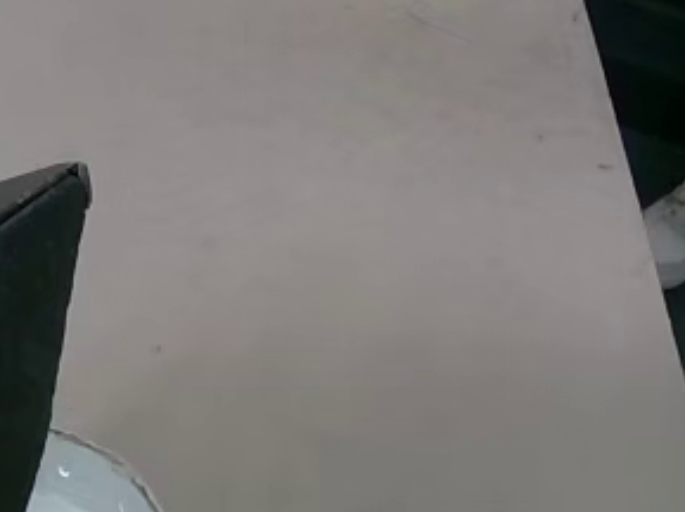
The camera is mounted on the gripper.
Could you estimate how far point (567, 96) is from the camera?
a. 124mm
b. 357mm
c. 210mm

b. 357mm

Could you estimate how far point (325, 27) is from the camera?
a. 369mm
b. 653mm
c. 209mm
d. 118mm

a. 369mm

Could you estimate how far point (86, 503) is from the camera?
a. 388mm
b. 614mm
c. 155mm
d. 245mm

c. 155mm

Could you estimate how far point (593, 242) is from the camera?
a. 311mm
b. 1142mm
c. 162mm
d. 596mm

a. 311mm

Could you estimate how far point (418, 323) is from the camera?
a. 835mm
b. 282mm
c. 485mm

b. 282mm

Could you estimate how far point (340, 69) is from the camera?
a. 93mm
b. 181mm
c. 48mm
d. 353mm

d. 353mm

